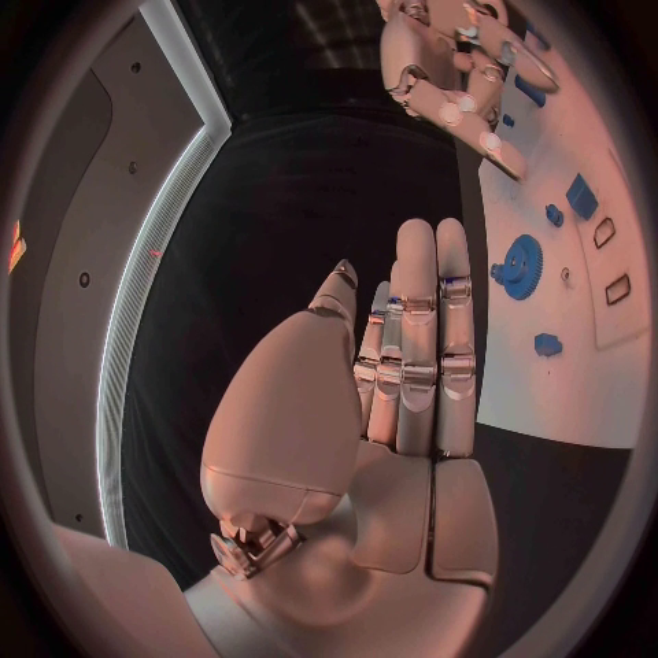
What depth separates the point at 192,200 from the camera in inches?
34.34

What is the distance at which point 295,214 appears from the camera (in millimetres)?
664

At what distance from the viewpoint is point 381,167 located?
2.088 feet

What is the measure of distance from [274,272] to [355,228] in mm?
307

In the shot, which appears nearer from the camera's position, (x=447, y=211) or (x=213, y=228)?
(x=447, y=211)

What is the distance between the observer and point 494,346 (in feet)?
0.62

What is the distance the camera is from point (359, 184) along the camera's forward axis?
0.64 meters

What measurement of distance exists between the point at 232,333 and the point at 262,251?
0.888ft

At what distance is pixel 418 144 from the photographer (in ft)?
2.07

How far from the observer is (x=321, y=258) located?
23.83 inches

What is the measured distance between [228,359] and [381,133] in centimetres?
103.0

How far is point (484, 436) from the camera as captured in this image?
16.9 cm

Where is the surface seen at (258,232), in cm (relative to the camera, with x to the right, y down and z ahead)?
(-30.0, -31.7, 68.3)

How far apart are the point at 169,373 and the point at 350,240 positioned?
0.89 meters

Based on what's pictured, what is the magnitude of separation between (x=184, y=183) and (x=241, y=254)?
30.90 inches

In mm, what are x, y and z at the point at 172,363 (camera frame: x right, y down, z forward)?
(-720, 122, 647)

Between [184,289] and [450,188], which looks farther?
[184,289]

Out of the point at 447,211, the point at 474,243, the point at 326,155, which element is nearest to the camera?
the point at 474,243

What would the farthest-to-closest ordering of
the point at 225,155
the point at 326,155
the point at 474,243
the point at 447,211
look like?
the point at 225,155 → the point at 326,155 → the point at 447,211 → the point at 474,243

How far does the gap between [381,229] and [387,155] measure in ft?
1.11

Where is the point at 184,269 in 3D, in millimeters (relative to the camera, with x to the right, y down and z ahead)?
(-748, -245, 747)

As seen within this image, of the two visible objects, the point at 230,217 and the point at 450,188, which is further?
the point at 230,217

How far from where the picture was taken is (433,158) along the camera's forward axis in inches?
23.67
